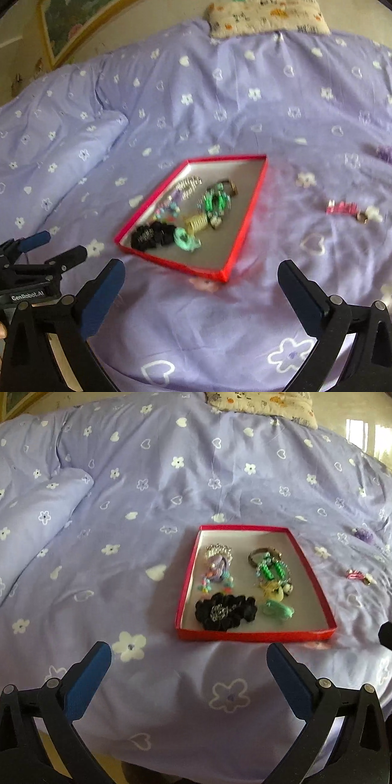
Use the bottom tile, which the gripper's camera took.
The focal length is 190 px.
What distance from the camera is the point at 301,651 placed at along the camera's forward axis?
18.0 cm

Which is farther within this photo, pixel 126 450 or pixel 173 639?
pixel 126 450

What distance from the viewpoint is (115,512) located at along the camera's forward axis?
1.629 ft

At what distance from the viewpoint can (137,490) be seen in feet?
1.75

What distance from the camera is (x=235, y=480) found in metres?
0.53

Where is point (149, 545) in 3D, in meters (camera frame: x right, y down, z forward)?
(-0.099, -0.092, 0.385)

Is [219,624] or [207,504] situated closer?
[219,624]

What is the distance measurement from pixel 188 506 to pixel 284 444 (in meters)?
0.45

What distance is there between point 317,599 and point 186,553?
25.4 cm

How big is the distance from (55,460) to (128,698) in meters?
0.89

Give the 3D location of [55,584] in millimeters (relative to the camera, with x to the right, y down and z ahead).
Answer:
(-287, -7, 301)

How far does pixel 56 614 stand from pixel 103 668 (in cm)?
23.9

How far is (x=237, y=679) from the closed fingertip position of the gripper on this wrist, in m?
0.08

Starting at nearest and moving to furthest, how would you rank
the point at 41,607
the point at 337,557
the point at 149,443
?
the point at 41,607, the point at 337,557, the point at 149,443

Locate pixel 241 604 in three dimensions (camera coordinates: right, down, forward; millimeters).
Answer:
(63, 22, 252)

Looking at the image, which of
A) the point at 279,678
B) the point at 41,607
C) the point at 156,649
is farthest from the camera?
the point at 41,607

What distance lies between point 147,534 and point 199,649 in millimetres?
311

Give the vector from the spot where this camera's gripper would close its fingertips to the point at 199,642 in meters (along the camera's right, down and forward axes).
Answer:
(0.009, 0.029, 0.086)

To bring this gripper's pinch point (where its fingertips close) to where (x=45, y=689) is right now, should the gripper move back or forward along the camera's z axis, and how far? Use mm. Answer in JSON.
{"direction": "back", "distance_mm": 79}

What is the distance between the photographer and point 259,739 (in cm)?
12.6

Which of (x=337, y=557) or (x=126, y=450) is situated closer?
(x=337, y=557)

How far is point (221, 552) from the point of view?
1.174 ft

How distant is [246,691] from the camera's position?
6.30 inches

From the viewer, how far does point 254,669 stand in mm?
171

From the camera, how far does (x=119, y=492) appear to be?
53.6cm

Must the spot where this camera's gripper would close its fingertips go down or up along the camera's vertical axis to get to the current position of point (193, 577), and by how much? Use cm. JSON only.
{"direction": "up", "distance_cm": 5.3}

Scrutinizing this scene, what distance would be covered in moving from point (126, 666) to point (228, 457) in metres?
0.62
